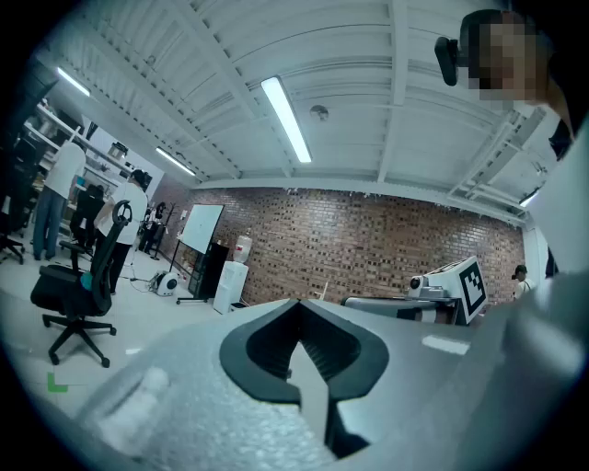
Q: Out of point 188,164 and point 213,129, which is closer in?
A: point 213,129
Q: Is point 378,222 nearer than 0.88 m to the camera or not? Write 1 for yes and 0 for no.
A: 0
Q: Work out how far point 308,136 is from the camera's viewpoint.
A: 1.89 m
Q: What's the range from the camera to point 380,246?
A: 1.81 m
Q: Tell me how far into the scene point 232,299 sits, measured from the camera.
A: 1.90 m
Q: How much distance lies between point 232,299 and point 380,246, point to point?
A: 2.33 m
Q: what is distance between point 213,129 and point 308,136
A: 1.70 m
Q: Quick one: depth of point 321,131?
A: 1.74 m
